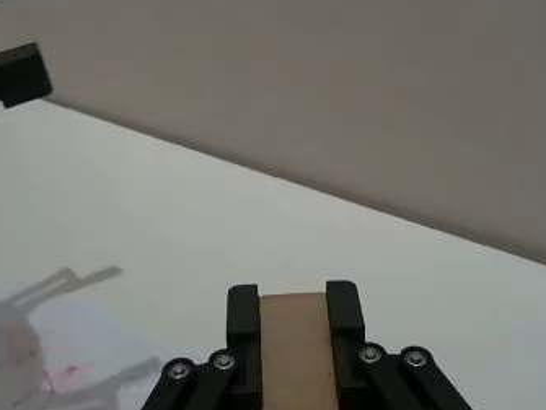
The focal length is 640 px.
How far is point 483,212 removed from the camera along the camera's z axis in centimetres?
41.7

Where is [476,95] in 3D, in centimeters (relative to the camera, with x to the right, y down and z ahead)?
(12.3, -6.6, 38.0)

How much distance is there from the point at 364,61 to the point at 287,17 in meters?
0.06

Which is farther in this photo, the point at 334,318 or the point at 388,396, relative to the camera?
the point at 334,318

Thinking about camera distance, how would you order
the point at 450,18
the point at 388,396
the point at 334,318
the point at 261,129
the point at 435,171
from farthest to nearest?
the point at 261,129 > the point at 435,171 > the point at 450,18 > the point at 334,318 > the point at 388,396

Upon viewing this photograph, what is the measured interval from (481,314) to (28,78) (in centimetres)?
27.1

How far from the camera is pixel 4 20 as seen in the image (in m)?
0.60

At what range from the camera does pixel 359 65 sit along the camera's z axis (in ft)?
1.36

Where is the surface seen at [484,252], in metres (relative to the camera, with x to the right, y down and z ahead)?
(0.135, 0.030, 0.411)

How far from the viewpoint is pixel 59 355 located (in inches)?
14.34

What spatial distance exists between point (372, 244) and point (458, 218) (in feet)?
0.21

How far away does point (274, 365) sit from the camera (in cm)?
15.5

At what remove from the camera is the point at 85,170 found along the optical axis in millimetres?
501

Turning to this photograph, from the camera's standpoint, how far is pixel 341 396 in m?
0.15

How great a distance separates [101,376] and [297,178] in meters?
0.21

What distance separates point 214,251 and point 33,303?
113 mm

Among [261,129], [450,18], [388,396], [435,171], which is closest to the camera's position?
[388,396]

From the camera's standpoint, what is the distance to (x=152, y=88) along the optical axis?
1.757 ft

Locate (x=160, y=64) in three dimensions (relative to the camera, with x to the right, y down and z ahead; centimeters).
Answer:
(-9.2, -11.6, 51.7)

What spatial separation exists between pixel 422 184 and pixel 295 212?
0.09 metres

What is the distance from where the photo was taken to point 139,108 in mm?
556

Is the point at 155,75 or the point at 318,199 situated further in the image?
the point at 155,75

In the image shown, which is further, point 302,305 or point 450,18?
point 450,18
